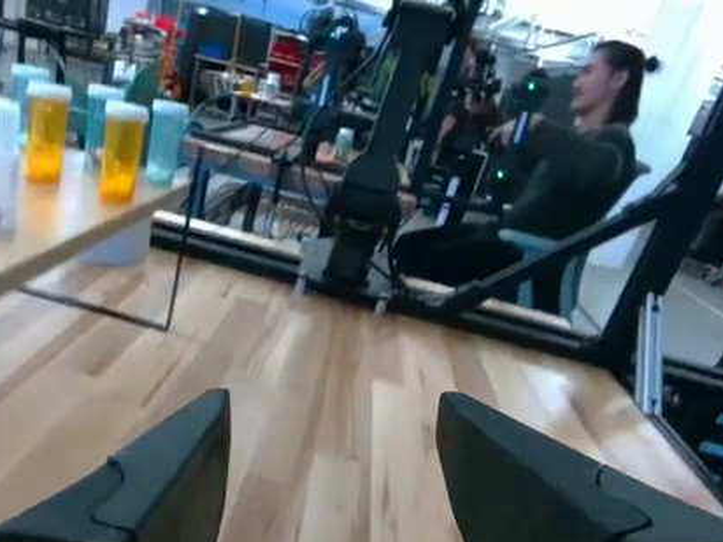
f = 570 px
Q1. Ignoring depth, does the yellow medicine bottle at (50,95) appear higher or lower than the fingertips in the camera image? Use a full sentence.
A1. The yellow medicine bottle at (50,95) is higher in the camera image.

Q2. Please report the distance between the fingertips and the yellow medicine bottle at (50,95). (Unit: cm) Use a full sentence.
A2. The gap between the jaw tips and the yellow medicine bottle at (50,95) is about 33.9 centimeters.

